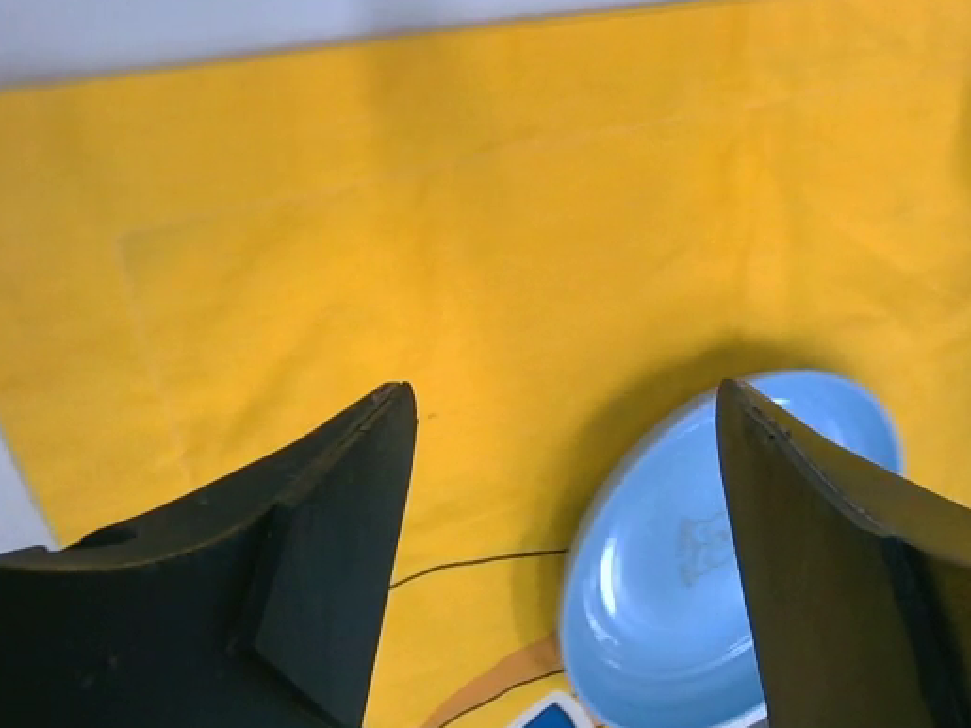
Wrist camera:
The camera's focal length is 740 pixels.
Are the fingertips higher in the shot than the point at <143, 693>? yes
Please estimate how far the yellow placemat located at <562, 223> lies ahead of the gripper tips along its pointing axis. 122 millimeters
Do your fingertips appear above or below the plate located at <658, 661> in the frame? above
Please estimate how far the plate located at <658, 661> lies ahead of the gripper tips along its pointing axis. 19 millimeters
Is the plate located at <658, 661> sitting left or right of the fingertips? right
